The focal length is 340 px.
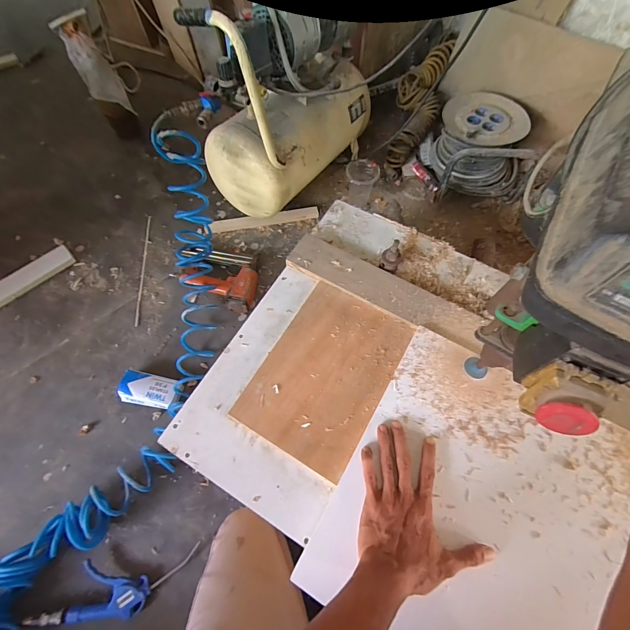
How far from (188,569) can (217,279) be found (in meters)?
0.595

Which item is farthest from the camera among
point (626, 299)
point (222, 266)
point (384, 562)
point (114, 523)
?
point (222, 266)

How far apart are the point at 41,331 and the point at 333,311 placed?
740 millimetres

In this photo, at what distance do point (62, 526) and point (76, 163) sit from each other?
3.078 feet

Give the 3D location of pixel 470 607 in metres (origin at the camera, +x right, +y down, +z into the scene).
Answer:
(0.184, 0.346, 0.397)

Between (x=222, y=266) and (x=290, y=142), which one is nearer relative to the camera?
(x=290, y=142)

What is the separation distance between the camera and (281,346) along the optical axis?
558 mm

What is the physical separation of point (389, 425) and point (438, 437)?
7.1cm

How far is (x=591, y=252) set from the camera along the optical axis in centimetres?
21.5

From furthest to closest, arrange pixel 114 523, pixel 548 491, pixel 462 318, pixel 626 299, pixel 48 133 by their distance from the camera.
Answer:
pixel 48 133 > pixel 114 523 > pixel 462 318 > pixel 548 491 > pixel 626 299

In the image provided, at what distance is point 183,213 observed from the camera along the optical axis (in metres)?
0.694

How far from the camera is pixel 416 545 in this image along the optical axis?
0.396 metres

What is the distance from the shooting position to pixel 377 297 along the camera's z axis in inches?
23.10

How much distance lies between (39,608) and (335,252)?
2.656ft

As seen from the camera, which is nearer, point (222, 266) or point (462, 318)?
point (462, 318)

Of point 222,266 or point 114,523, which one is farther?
point 222,266

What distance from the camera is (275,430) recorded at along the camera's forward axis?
0.500m

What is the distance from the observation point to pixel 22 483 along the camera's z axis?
2.189ft

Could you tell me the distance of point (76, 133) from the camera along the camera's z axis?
1018 millimetres

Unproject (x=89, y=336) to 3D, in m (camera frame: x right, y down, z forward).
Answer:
(-0.536, 0.051, 0.796)

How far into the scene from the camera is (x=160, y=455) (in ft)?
2.176

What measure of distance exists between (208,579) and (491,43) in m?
1.358

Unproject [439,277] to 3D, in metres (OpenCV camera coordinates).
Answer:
(0.231, -0.069, 0.621)
